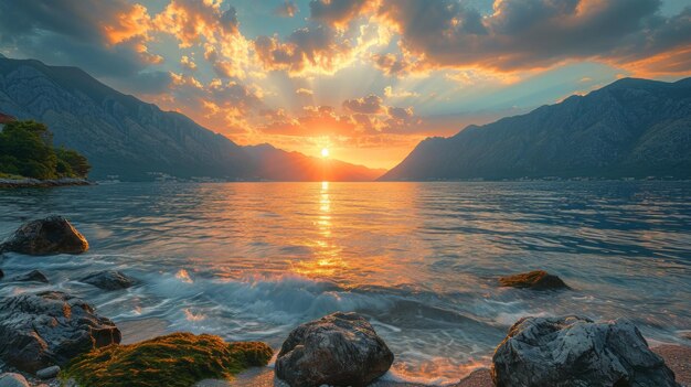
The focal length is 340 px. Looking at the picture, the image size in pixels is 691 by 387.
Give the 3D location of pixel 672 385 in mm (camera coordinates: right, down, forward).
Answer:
(5638, 3309, 5781)

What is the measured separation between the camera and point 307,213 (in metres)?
49.7

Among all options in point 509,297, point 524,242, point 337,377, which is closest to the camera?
point 337,377

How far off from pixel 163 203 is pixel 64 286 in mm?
54162

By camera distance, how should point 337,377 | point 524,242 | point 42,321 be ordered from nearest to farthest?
point 337,377, point 42,321, point 524,242

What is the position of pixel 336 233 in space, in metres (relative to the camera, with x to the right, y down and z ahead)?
(-0.84, 3.54, 29.88)

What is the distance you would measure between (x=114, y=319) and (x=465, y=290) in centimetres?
1275

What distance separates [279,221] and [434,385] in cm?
3334

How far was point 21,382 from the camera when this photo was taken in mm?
5227

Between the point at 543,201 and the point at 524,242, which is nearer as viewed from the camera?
the point at 524,242

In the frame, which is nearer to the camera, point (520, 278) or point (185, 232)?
point (520, 278)

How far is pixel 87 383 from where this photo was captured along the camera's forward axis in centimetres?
618

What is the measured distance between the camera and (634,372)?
5684mm

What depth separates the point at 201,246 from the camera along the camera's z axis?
22.6m

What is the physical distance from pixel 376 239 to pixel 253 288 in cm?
1399

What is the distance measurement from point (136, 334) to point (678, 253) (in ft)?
97.3

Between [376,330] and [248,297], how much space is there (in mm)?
5495

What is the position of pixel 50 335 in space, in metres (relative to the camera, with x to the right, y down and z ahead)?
(-6.64, 3.20, 7.54)

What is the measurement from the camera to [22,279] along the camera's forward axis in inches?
557

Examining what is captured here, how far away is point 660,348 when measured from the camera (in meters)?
8.73

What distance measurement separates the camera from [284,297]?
1304 centimetres

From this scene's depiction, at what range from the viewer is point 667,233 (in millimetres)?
29078

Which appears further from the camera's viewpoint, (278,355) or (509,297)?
(509,297)
